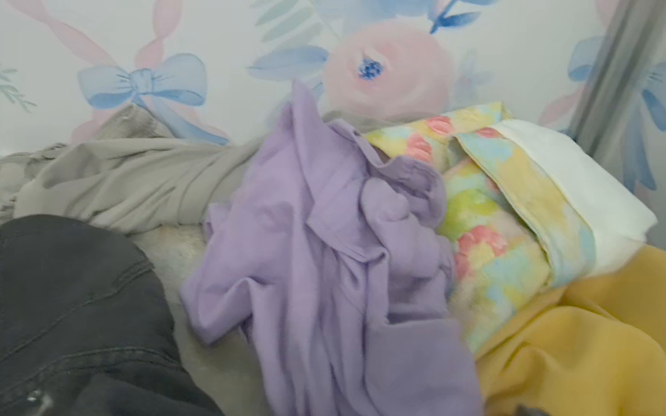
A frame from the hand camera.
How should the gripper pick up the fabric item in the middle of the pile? Pinch a raised fold of the cloth and lift it slowly so it doesn't drag the neighbouring items along.
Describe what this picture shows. A pile of crumpled clothes and fabric in several colours lies in front of a surface decorated with painted flowers and bows.
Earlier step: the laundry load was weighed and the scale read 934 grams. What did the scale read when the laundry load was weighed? The scale read 934 grams.
how far away is the lilac garment located at <325, 267> from the camera in this shot That's 0.330 m.
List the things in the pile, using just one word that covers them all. Clothes
Please tell me the depth of point <498, 179> as seen from the camera. It's about 0.385 m away.
